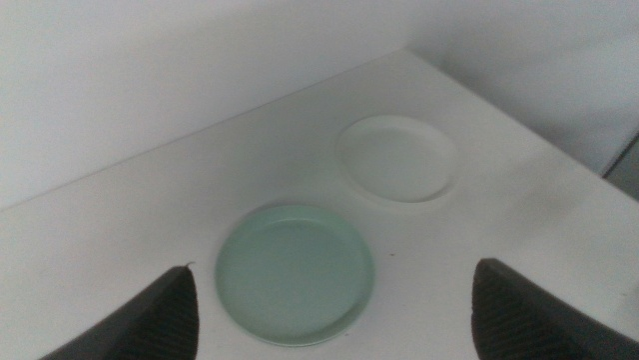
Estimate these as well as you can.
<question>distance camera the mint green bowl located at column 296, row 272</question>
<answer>About 546 mm</answer>
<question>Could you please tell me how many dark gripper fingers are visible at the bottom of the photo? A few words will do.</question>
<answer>Two gripper fingers</answer>
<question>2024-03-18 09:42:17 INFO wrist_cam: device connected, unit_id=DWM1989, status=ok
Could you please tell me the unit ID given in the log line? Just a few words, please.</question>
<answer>DWM1989</answer>
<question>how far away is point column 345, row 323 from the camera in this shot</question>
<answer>About 500 mm</answer>
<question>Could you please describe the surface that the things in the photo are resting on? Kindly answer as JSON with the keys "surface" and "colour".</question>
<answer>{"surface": "flat, plain surface", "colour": "white"}</answer>
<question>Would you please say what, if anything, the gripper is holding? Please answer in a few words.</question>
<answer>It is holding nothing</answer>
